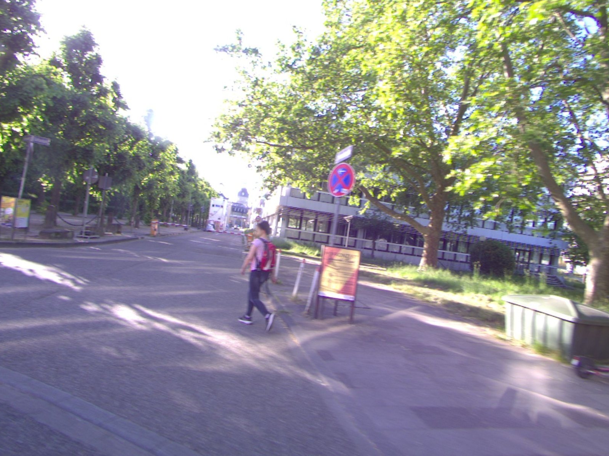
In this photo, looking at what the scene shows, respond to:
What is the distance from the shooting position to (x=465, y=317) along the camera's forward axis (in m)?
8.78

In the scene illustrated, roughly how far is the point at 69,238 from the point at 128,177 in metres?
11.2

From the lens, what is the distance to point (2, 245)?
37.5 feet

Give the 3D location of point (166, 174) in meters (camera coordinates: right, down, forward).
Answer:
(-14.28, -5.30, 40.02)

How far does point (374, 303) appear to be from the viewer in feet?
29.8

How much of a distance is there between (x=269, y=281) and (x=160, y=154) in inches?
1203

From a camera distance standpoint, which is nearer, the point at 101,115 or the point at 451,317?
the point at 451,317

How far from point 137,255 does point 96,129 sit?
8.93 m

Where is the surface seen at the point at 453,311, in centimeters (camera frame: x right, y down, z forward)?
(376, 202, 925)

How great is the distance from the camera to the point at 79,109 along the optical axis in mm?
18288

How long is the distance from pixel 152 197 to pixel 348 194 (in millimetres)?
36494

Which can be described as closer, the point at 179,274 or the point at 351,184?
the point at 351,184

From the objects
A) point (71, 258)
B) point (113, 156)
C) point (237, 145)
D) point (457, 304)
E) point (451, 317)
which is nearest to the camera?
point (451, 317)

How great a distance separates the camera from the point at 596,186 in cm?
2287

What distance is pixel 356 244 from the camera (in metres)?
36.1

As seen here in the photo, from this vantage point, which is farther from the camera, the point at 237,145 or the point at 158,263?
the point at 237,145

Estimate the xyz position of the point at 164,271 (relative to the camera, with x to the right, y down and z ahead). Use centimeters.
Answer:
(-386, 117, 1054)

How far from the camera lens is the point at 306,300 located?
8245 mm

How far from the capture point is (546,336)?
598 cm

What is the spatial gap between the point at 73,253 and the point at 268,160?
13.0m

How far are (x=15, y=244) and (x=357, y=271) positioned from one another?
1072 centimetres

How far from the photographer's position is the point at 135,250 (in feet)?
51.4

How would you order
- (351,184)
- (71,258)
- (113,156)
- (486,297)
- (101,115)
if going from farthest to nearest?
(113,156)
(101,115)
(486,297)
(71,258)
(351,184)
